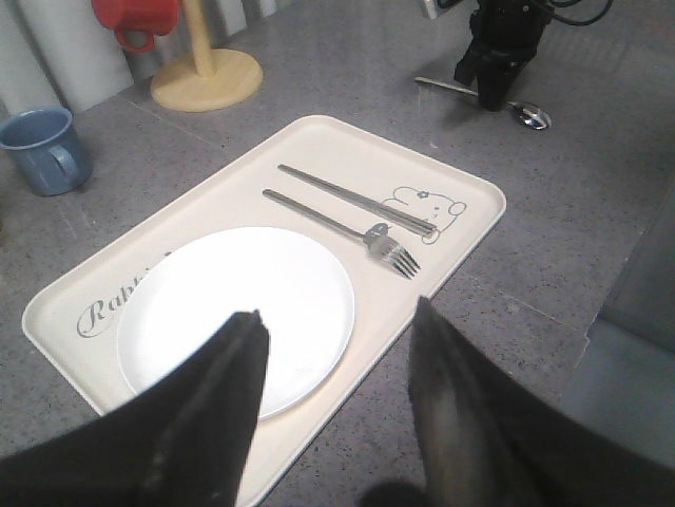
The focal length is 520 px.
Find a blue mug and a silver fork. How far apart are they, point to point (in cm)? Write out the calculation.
Blue mug: pixel (42, 148), depth: about 50.7 cm
Silver fork: pixel (338, 221), depth: about 49.8 cm
Difference in the image plane: about 29.5 cm
Depth difference = 50.7 - 49.8 = 0.9 cm
Distance = sqrt(difference in the image plane^2 + depth difference^2) = sqrt(29.5^2 + 0.9^2) = 29.5 cm
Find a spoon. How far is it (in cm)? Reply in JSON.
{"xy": [533, 117], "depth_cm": 59.6}
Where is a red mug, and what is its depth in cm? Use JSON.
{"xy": [132, 16], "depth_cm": 56.6}
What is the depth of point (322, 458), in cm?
34.3
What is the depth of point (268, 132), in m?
0.61
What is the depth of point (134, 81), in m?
0.72
